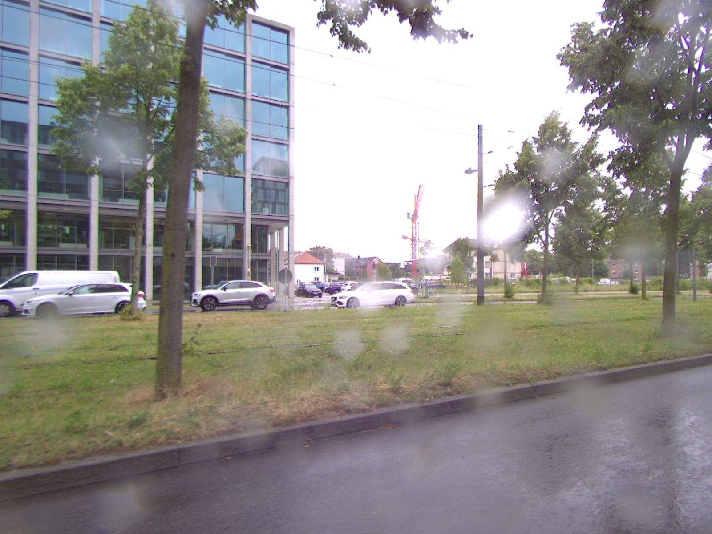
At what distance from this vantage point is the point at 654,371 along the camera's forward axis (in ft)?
21.8

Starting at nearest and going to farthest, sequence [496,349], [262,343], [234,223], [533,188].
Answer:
[496,349], [262,343], [533,188], [234,223]

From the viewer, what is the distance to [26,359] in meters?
7.28

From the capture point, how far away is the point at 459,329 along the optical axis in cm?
1058

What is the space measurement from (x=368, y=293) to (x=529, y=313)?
32.9ft

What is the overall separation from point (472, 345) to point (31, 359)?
25.3 ft

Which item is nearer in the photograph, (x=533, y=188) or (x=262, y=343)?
(x=262, y=343)

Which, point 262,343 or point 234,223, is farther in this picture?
point 234,223

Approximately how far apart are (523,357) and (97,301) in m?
17.6

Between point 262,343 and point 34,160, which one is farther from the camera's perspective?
point 34,160

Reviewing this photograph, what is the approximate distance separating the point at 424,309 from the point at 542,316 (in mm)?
4709

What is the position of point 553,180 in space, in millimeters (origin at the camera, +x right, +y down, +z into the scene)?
(11498, -4835, 25066)

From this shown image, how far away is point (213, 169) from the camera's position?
601 inches

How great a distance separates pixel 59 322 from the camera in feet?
43.2

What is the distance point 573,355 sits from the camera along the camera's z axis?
682 cm

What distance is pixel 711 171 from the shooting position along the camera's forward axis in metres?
34.0

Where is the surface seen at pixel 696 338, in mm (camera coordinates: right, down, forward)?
(6599, 1343, 8225)

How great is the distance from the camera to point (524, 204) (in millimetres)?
24453

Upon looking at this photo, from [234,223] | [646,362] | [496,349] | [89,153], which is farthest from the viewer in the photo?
[234,223]

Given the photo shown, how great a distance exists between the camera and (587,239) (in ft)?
145

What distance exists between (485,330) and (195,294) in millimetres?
7727

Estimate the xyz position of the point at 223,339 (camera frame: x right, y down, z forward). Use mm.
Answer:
(-2760, 1463, 9271)

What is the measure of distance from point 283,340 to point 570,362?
213 inches
